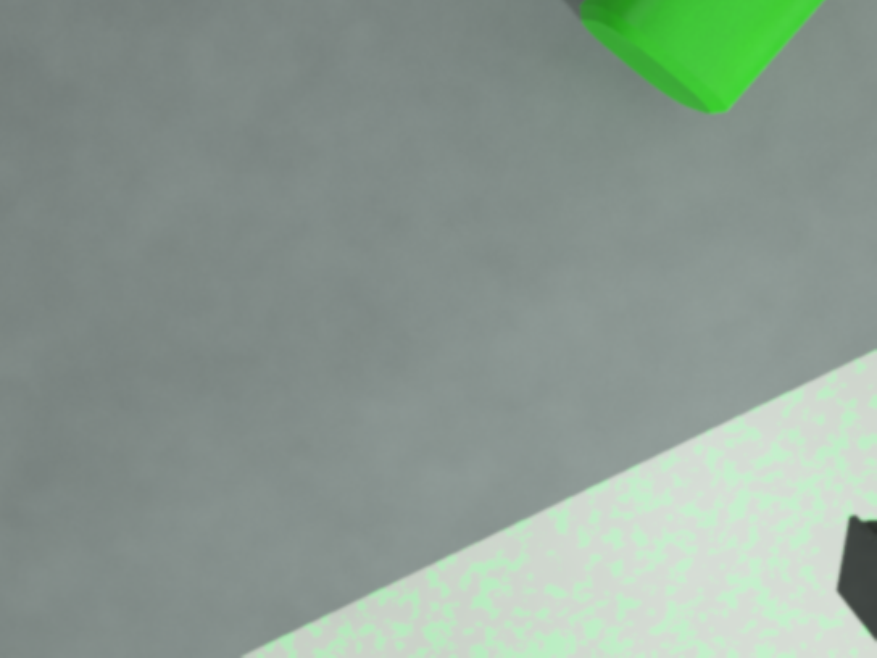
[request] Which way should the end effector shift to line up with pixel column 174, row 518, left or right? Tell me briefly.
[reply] From what I can see, left.
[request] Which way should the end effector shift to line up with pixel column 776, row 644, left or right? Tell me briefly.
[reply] From what I can see, right.
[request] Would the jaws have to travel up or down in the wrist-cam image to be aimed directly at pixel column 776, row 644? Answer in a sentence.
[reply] That's a move down.
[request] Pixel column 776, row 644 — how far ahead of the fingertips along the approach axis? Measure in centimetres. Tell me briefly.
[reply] Still 14 centimeters.
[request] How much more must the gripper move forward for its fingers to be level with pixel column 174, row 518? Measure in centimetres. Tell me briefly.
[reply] Still 14 centimeters.
